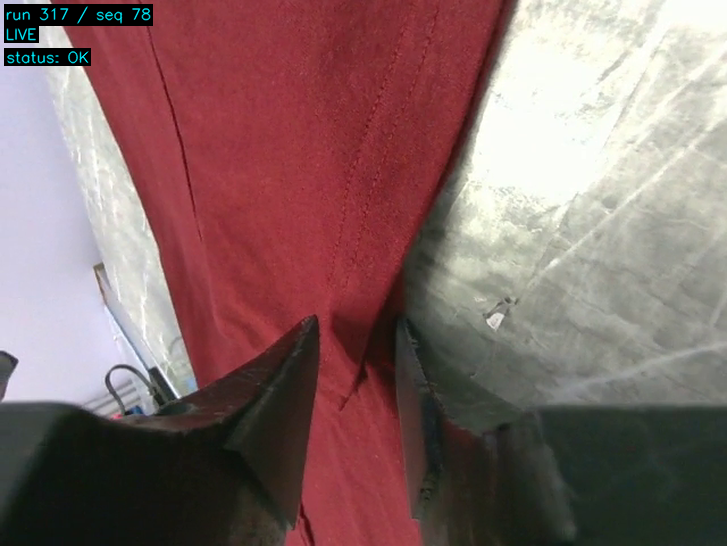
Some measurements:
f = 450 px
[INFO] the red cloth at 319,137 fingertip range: 2.4 in
